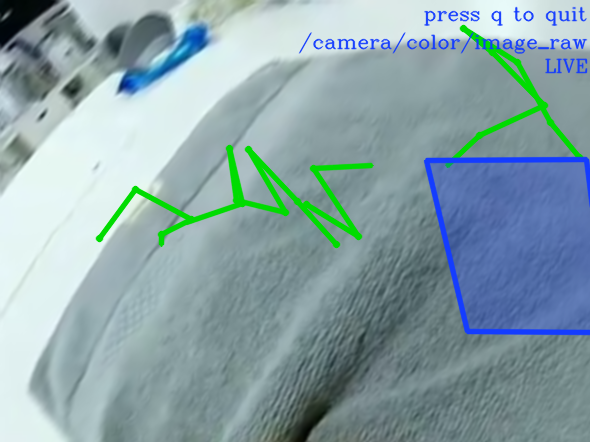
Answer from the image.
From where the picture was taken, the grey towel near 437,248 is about 0.143 m away.
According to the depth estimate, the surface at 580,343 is 0.095 m from the camera.
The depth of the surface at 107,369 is 0.179 m.
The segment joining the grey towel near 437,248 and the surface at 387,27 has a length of 0.275 m.
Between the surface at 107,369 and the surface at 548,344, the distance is 0.210 m.
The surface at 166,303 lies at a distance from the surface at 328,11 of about 0.417 m.
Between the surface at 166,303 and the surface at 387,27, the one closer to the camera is the surface at 166,303.
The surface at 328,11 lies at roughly 0.437 m from the camera.
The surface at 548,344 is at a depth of 0.100 m.
